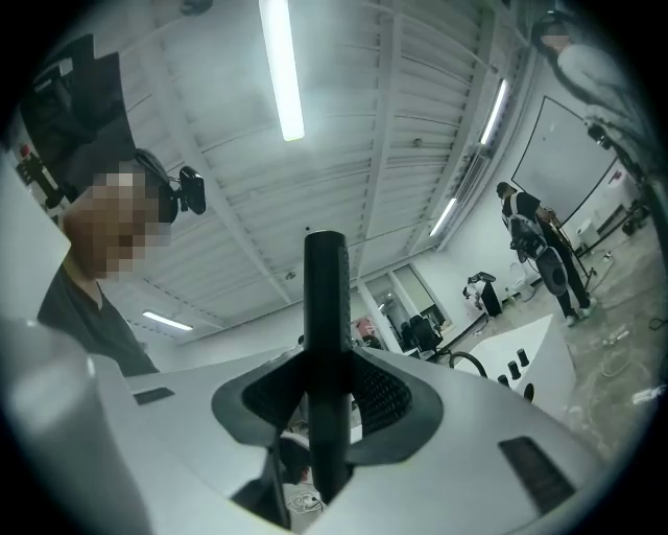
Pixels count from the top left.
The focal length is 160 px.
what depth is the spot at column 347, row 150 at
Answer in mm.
~1498 mm
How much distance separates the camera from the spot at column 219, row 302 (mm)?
~2763 mm
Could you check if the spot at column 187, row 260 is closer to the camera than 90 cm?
no
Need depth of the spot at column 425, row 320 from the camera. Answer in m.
~3.271 m
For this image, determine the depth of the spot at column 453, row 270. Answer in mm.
~4052 mm
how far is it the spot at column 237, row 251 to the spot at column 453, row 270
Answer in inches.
~211.1 in
